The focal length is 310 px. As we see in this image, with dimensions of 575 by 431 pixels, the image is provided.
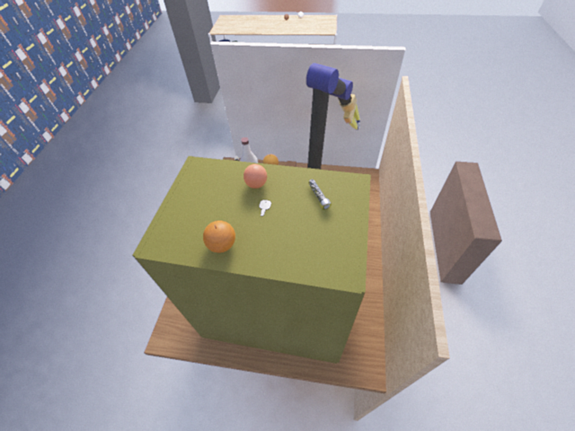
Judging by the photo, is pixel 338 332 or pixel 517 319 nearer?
pixel 338 332

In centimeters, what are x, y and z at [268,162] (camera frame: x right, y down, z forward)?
(-9.5, -26.2, 153.8)

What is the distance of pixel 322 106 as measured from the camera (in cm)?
95.7

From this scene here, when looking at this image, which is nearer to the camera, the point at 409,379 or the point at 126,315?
the point at 409,379

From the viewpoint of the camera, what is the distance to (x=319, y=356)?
1002mm

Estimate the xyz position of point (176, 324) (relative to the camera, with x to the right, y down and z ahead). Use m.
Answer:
(-0.399, 0.393, 1.128)

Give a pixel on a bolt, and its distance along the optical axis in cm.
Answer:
[320, 196], 71.6 cm

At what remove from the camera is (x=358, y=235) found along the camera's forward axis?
26.31 inches

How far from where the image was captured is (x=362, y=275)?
61.1 centimetres

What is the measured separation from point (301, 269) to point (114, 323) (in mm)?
1815

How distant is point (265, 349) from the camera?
106.1cm

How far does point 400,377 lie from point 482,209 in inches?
50.01

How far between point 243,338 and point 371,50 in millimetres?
1236

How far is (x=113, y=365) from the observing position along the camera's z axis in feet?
5.902

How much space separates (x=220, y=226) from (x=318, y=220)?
0.215m

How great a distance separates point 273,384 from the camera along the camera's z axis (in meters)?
1.707

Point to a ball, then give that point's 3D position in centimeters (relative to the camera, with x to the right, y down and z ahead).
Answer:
(255,176), at (-7.3, -9.0, 72.1)

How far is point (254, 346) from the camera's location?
1.050 meters
